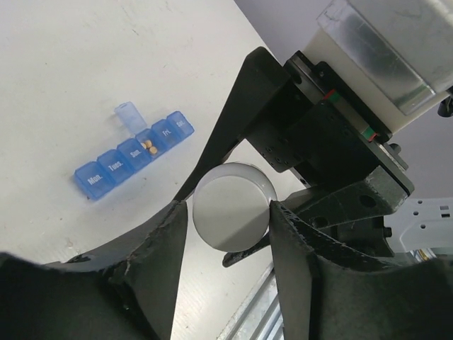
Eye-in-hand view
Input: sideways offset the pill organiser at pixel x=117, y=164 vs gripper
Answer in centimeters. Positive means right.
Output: -13.0
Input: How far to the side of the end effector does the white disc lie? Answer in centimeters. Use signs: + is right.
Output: +0.3
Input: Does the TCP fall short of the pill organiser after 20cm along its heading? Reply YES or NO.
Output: NO
